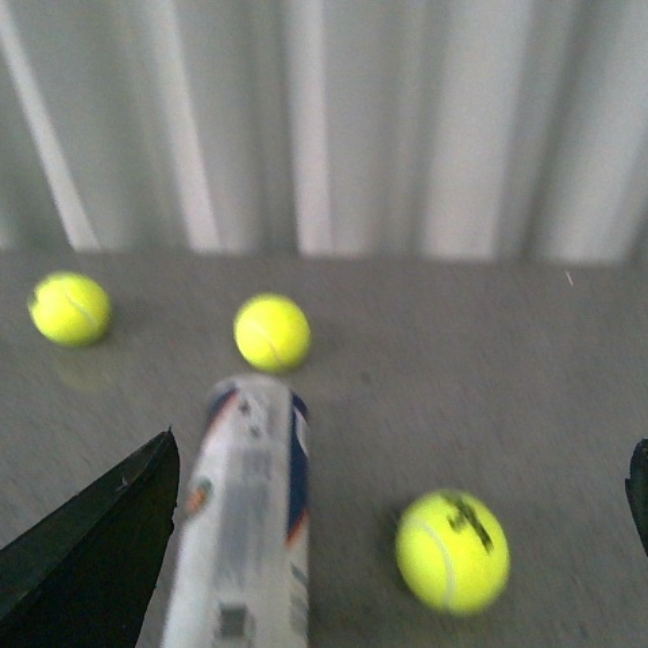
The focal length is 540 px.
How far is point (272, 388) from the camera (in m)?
0.402
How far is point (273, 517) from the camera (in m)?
0.316
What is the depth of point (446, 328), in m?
0.577
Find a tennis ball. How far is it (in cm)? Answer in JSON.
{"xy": [451, 543], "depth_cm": 31.3}
